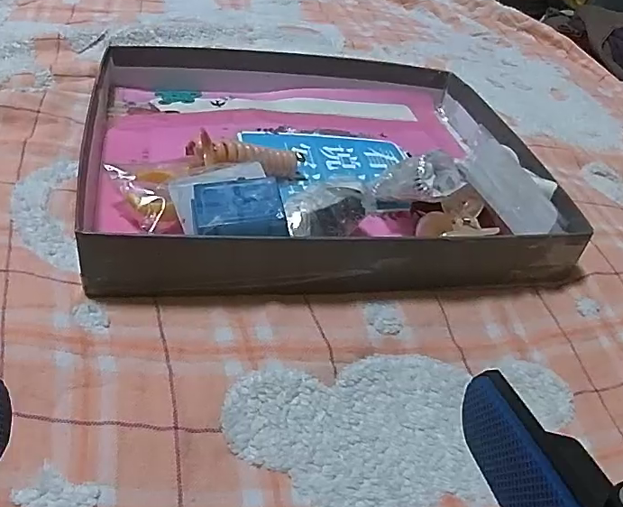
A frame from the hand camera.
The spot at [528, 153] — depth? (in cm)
It's roughly 39 centimeters from the lens.
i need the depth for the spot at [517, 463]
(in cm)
The camera is 9 centimeters from the spot at [517, 463].
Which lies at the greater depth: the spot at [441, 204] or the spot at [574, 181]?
The spot at [574, 181] is the farther one.
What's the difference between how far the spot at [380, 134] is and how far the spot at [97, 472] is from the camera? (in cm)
23 centimeters farther.
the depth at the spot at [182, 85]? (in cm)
I'd estimate 42 centimeters.
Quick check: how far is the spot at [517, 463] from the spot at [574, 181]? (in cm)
Around 41 centimeters, point to point.
